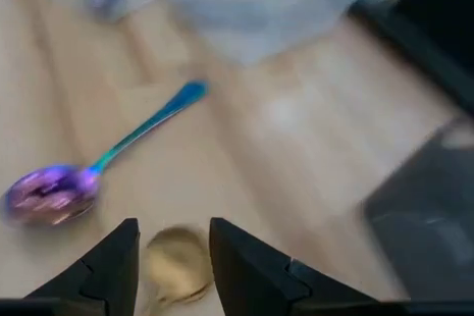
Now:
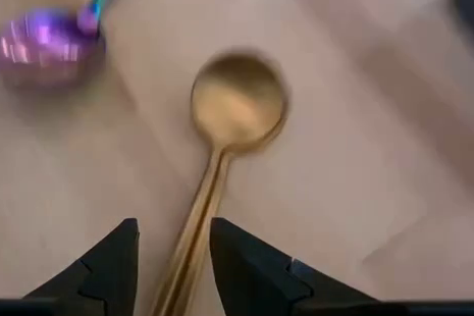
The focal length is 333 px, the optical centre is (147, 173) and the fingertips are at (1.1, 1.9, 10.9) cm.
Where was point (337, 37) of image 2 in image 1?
[273, 223]
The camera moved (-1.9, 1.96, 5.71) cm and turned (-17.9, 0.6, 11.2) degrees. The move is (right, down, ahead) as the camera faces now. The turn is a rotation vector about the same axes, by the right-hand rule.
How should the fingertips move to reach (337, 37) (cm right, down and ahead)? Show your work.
Same point in image 1: (273, 223)
Lens distortion: small
With the camera's turn undone = (273, 223) rotated by (17.9, -0.6, -11.2) degrees = (268, 93)
Disparity in x = 268 − 337 = -69 px
Pixels from centre = 268 − 147 = 121 px
Depth = (focal length × move right − pixels from centre × move ahead) / disparity = (333 × (-1.9) − 121 × 5.71) / (-69) = (-632.7 − 690.91) / (-69) = -1323.61 / (-69) = 19.2 cm
Right of the camera ≈ 11.2 cm
Down from the camera ≈ -7.9 cm
From the fingertips = (right, down, depth) − fingertips = (11.2, -7.9, 19.2) − (1.1, 1.9, 10.9) = (10.1, -9.8, 8.3) cm
Would closing now pinch that exact spot? no
